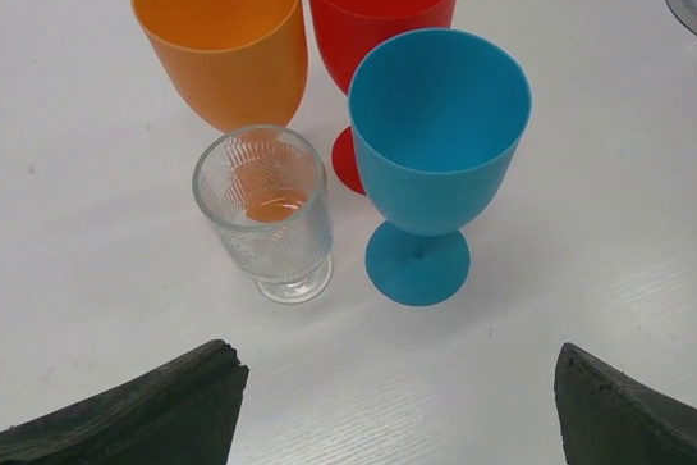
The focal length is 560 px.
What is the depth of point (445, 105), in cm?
29.7
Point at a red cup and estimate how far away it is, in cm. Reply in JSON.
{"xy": [384, 5], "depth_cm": 30.8}
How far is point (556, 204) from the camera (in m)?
0.423
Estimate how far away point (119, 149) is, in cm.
42.9
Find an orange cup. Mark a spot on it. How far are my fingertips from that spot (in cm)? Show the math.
Where the fingertips would meet: at (395, 349), depth ≈ 14.9 cm
Orange cup: at (223, 19), depth ≈ 31.1 cm
Ahead = object depth - fingertip depth = 31.1 - 14.9 = 16.2 cm
Right of the fingertips ≈ -10.3 cm
Down from the fingertips ≈ -16.8 cm
Total distance = √(ahead² + right² + down²) = √(16.2² + (-10.3)² + (-16.8)²) = 25.5 cm
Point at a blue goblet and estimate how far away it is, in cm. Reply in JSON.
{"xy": [440, 89], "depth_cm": 29.0}
